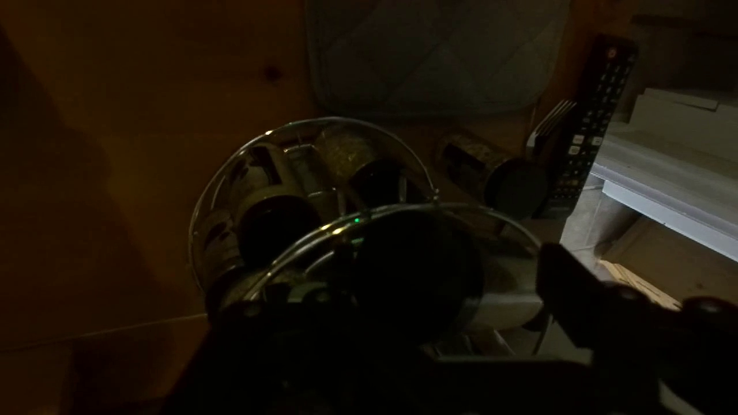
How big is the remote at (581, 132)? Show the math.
Physical size ≈ 16.6 cm
Opposite edges: (547, 218), (620, 38)
Apparent size = √((620 - 547)² + (218 - 38)²) = 194 px
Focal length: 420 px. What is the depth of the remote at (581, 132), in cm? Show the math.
Distance from the camera = focal length · physical size / apparent size = 420 · 16.6 / 194 = 35.9 cm
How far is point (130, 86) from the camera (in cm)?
25.3
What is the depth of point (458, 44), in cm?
30.7
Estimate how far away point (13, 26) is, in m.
0.221
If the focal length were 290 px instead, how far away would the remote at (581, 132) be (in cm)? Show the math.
Distance from the camera = focal length · physical size / apparent size = 290 · 16.6 / 194 = 24.8 cm
